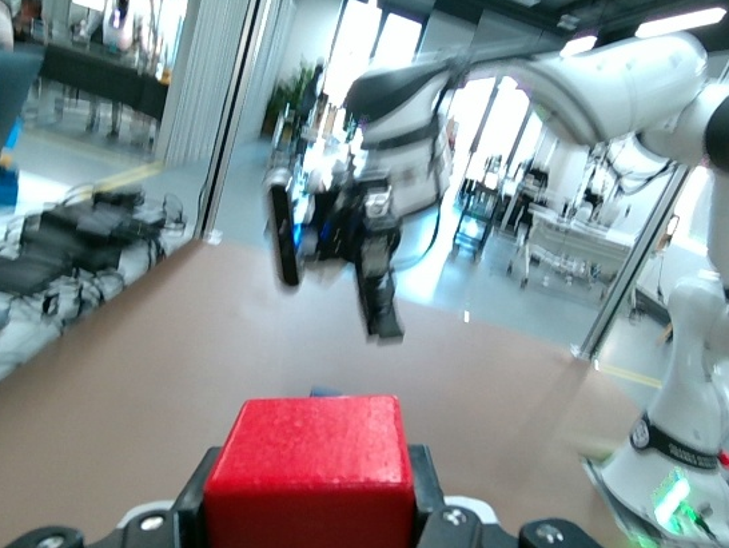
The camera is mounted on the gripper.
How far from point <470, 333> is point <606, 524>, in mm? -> Approximately 688 millimetres.
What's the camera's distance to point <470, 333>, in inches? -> Approximately 57.9 inches.
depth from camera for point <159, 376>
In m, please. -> Approximately 0.803 metres.
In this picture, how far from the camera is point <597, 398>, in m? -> Approximately 1.325 metres.
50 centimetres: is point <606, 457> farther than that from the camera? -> Yes.
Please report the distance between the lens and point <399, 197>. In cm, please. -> Approximately 55.1 centimetres.
